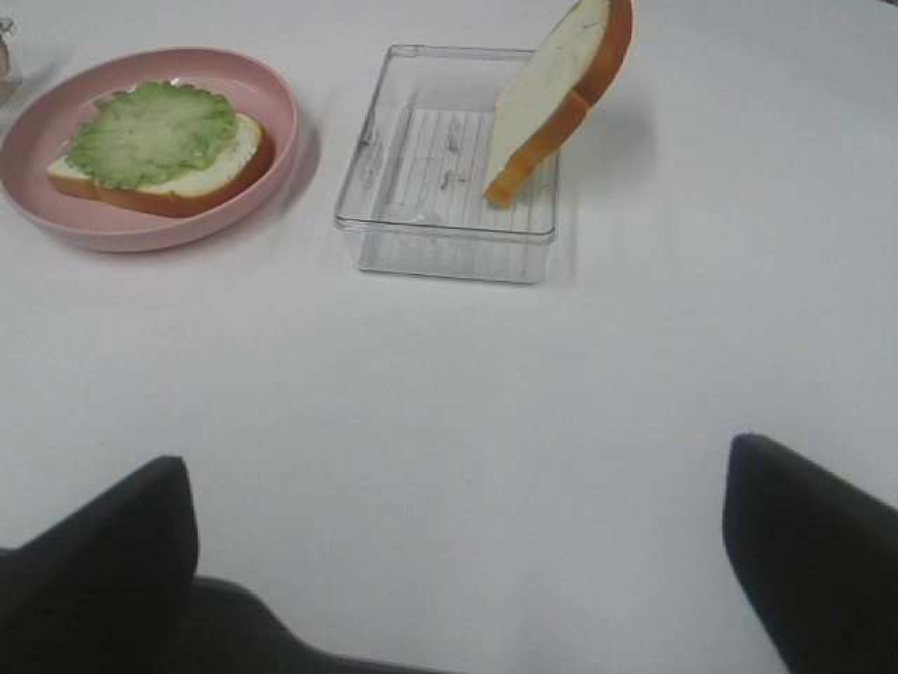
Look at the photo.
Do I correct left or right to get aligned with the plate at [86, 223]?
Left.

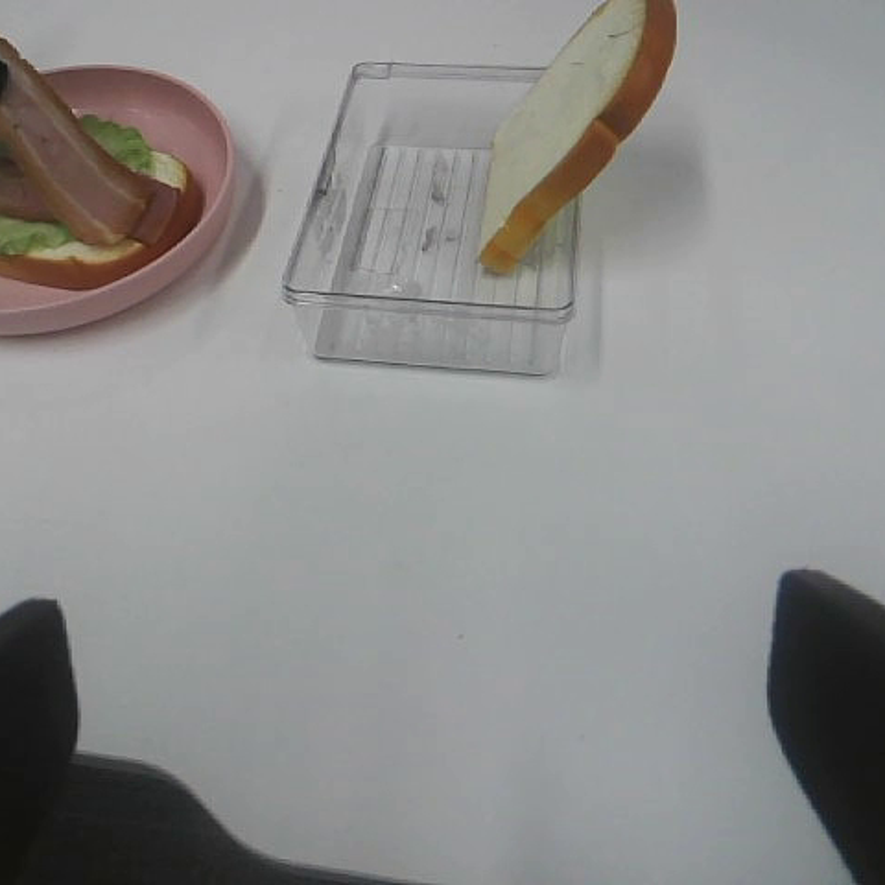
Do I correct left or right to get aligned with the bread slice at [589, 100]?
Right.

